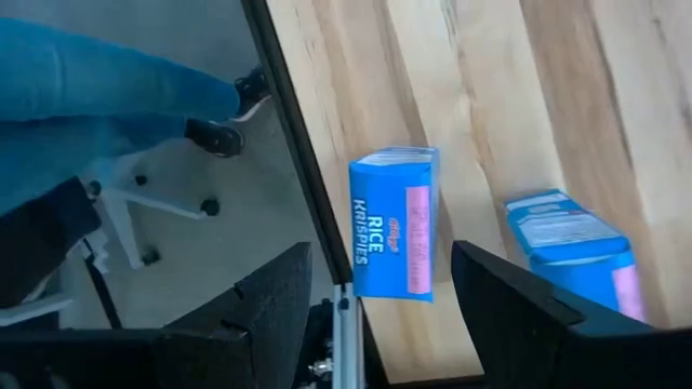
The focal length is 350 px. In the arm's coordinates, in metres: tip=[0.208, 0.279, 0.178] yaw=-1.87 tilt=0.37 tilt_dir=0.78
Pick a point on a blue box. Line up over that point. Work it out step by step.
Blue box: at (395, 173)
Going straight down, the gripper lands at: (416, 212)
Gap right in the picture ≈ -0.011 m
Gap up in the picture ≈ 0.018 m
Picture right, in the arm's axes = (cos(yaw), sin(yaw)) = (cos(-1.87), sin(-1.87)) = (-0.295, -0.956)
Picture up, in the arm's axes = (-sin(yaw), cos(yaw)) = (0.956, -0.295)
Move = gap right × picture right + gap up × picture up = -0.011 × (-0.295, -0.956) + 0.018 × (0.956, -0.295) = (0.020, 0.005) m
Target = tip + move = (0.208, 0.279) + (0.020, 0.005) = (0.228, 0.284) m
Length of the move = √(0.020² + 0.005²) = 0.021 m
Lined up already (within 0.02 m)? 0.021 ≥ 0.02, so no
